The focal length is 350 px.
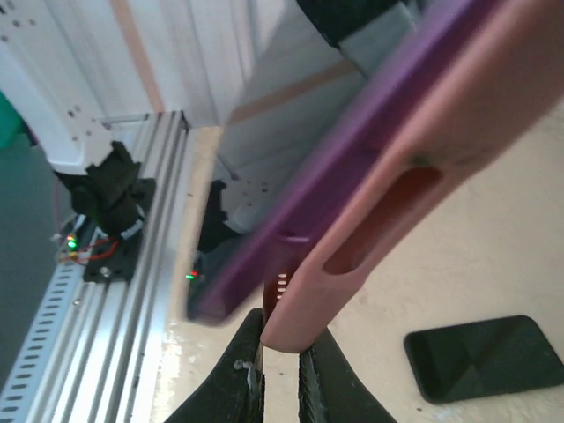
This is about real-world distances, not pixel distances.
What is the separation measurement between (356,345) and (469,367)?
0.118 m

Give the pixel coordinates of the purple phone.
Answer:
(344, 159)

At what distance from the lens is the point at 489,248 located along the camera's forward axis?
46.6cm

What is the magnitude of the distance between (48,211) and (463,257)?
25.47 inches

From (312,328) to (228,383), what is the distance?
2.1cm

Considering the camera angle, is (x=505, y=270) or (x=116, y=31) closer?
(x=505, y=270)

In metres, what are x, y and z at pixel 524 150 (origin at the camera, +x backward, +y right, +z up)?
(-0.588, 0.418, 0.101)

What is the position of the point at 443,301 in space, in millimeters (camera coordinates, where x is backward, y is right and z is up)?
(-422, 200, -113)

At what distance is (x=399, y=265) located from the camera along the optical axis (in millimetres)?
459

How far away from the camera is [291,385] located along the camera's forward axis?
0.373m

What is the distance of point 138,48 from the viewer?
654 millimetres

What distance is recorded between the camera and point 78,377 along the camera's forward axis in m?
0.399

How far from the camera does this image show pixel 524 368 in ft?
1.176

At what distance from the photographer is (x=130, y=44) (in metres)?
0.648

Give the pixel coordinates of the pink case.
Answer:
(414,167)

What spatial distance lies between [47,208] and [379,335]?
562 mm

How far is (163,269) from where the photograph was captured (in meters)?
0.489

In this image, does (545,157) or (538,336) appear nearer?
(538,336)

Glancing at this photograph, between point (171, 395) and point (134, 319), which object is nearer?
point (171, 395)
